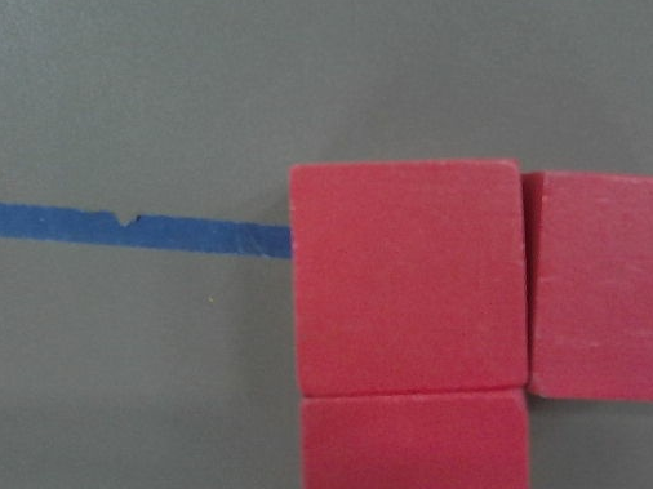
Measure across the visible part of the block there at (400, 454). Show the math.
Actual size ≈ 5.0 cm
Endpoints: (302, 454), (528, 454)
Size in the image = 528 − 302 = 226 px
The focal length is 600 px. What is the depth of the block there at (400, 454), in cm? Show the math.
Distance from the camera = focal length × actual size ÷ size in the image = 600 × 5.0 ÷ 226 = 13.3 cm
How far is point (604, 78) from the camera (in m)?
0.18
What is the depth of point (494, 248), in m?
0.13
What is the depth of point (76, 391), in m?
0.18
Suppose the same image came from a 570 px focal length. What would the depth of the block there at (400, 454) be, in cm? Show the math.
Distance from the camera = focal length × actual size ÷ size in the image = 570 × 5.0 ÷ 226 = 12.6 cm
